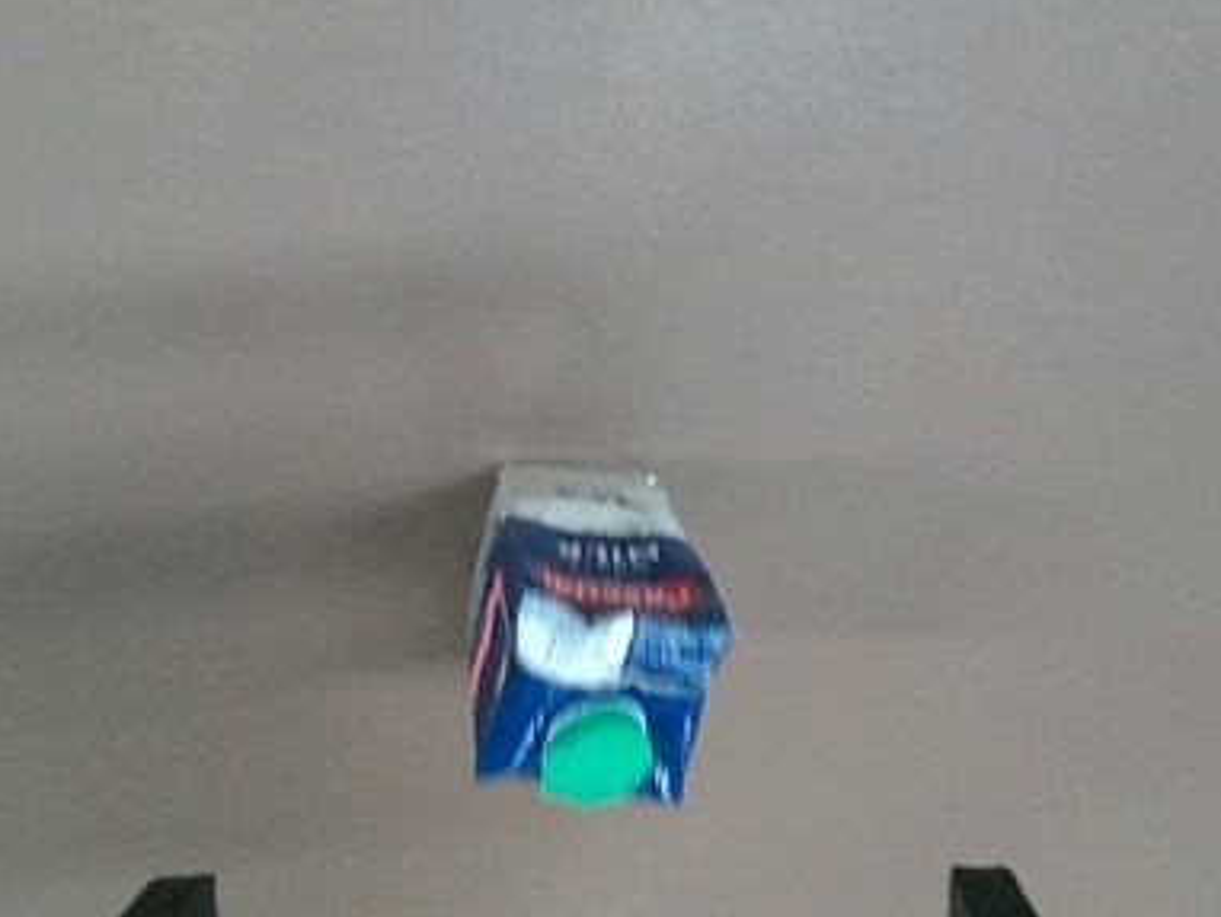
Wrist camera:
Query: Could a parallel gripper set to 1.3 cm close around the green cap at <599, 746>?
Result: no
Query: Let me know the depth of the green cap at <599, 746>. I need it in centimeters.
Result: 37.0
